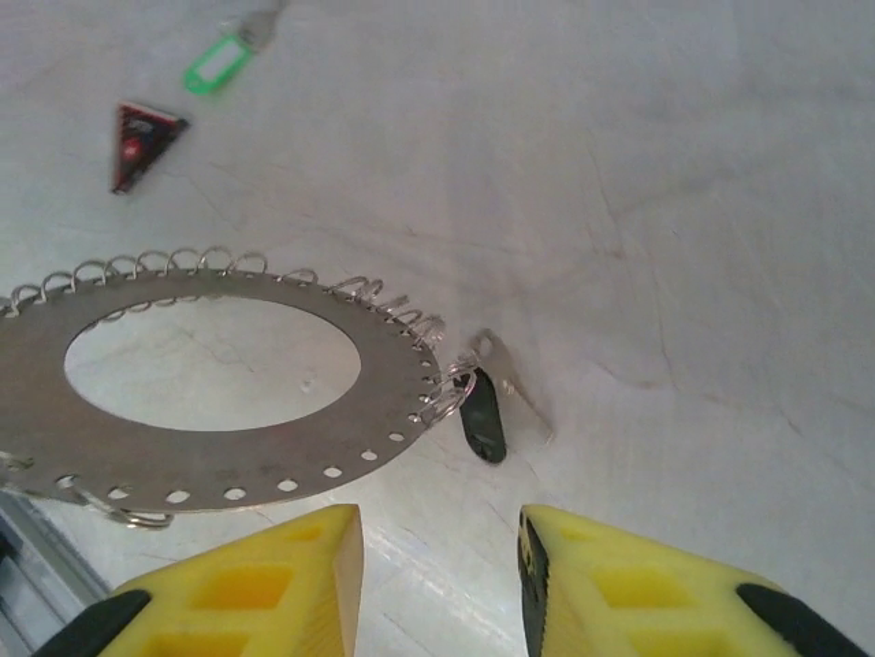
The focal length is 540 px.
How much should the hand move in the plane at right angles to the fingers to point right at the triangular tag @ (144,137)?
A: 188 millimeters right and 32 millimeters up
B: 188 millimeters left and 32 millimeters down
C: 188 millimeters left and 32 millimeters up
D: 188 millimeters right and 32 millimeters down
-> C
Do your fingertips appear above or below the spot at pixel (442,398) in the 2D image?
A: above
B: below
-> B
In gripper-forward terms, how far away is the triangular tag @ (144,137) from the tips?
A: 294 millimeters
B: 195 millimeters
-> A
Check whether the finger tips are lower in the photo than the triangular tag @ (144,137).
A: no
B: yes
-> B
